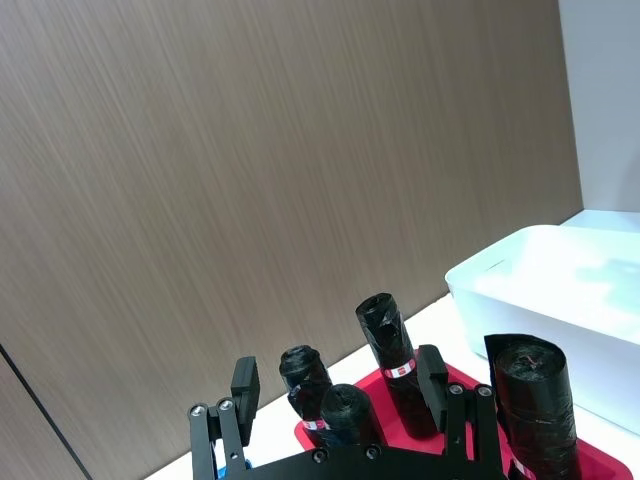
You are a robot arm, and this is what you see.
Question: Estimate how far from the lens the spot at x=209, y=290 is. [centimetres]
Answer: 52.0cm

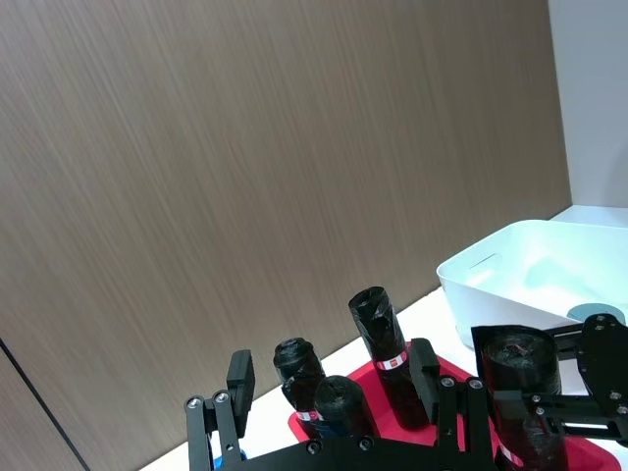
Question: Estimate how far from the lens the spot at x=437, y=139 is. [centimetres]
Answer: 65.6cm

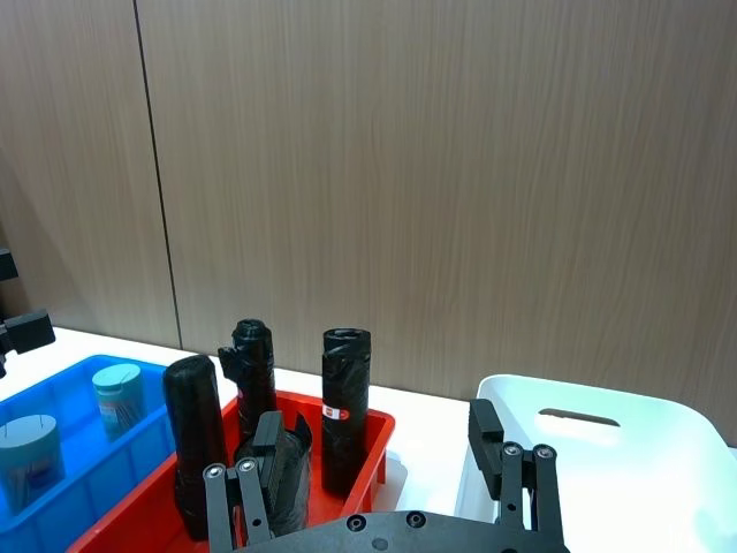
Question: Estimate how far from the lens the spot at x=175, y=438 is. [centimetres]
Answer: 36.5cm

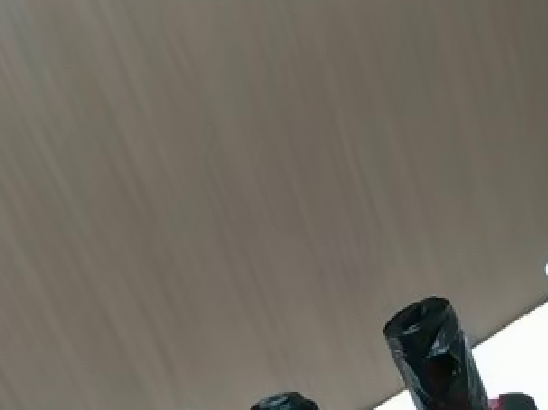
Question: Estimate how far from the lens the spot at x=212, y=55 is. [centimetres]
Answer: 53.0cm

